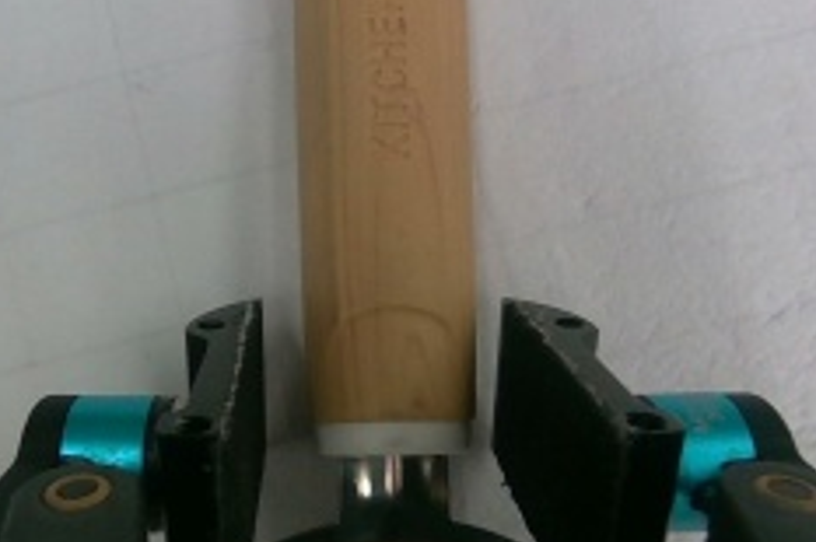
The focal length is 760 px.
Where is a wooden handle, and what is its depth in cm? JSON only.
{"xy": [386, 162], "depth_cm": 9.6}
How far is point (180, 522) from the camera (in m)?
0.067
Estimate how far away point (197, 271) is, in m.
0.113
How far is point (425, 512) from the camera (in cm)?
8.8
